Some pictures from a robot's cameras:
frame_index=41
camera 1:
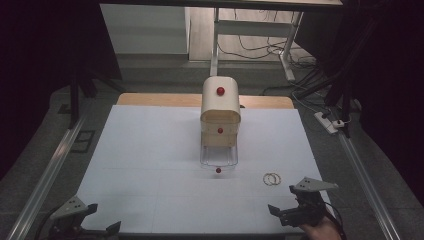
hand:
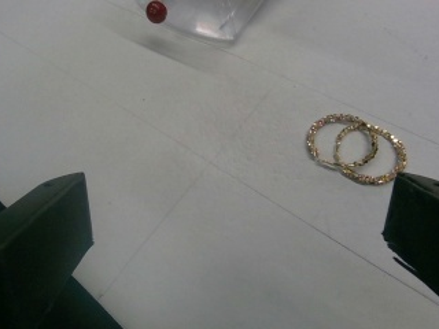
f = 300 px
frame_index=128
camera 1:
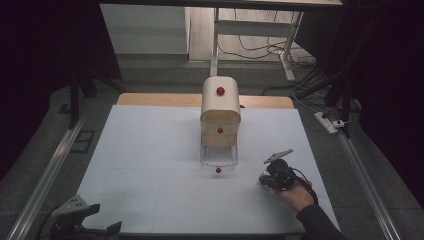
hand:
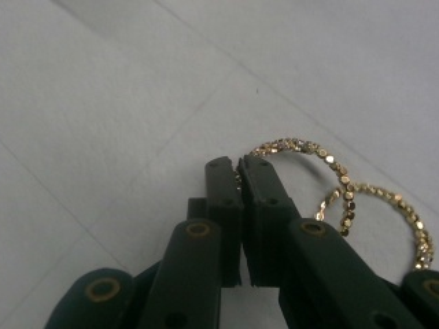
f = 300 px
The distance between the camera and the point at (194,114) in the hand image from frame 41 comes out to 9 inches.
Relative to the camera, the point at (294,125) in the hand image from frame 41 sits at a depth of 8 inches.
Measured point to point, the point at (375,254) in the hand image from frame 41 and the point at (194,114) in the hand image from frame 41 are 6 inches apart.
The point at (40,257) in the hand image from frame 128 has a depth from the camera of 5 inches.
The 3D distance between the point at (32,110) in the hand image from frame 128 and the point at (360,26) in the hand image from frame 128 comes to 6 inches.
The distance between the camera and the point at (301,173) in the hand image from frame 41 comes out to 8 inches.
